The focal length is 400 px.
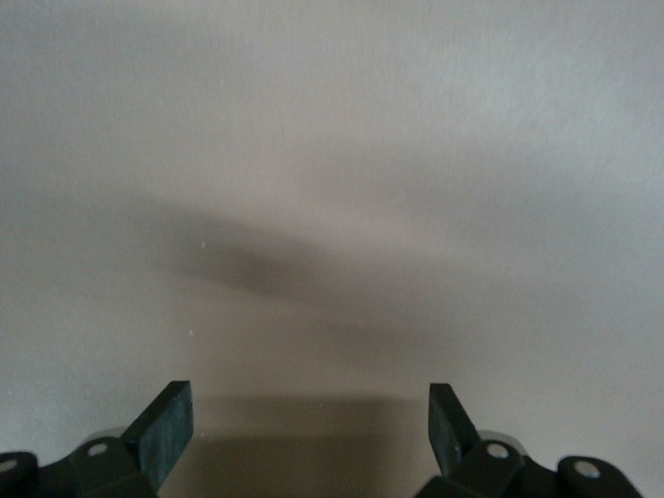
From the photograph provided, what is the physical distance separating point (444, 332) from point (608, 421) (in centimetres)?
15.6

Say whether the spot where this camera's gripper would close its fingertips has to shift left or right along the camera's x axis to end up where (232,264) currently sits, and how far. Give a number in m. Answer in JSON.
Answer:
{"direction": "left", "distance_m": 0.044}

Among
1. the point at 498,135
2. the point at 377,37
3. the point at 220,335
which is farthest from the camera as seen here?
the point at 220,335

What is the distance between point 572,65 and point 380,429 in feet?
0.786

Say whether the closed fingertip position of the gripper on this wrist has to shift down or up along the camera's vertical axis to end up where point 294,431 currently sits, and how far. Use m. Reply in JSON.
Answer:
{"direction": "down", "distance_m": 0.057}

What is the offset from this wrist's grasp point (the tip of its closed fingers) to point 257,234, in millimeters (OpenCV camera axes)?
(-30, -72, 45)

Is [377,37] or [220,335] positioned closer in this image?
[377,37]

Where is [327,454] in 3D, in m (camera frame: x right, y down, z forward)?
(-0.006, 0.142, 0.281)

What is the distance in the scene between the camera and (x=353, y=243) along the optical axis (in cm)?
21.5

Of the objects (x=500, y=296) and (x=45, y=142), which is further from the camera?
(x=500, y=296)

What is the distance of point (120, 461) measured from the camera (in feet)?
0.327

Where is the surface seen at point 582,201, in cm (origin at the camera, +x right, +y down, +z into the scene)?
(13.3, -2.8, 21.4)

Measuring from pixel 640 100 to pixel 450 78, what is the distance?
96 millimetres

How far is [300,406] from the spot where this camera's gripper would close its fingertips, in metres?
0.104

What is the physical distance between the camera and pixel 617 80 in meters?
0.189

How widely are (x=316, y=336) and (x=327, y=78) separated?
5.54 inches

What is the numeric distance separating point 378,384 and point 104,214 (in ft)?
0.609

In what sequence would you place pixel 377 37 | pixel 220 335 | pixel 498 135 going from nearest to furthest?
1. pixel 377 37
2. pixel 498 135
3. pixel 220 335

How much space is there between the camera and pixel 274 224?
0.681 feet

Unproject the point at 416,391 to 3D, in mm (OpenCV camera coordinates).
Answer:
(53, 90, 262)

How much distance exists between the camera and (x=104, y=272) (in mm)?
212

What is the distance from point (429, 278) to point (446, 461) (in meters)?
0.115

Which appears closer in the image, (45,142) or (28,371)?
(45,142)

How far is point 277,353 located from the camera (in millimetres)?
242

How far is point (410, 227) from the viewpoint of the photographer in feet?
0.700

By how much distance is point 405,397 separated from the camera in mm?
264

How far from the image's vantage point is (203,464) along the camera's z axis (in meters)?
0.277
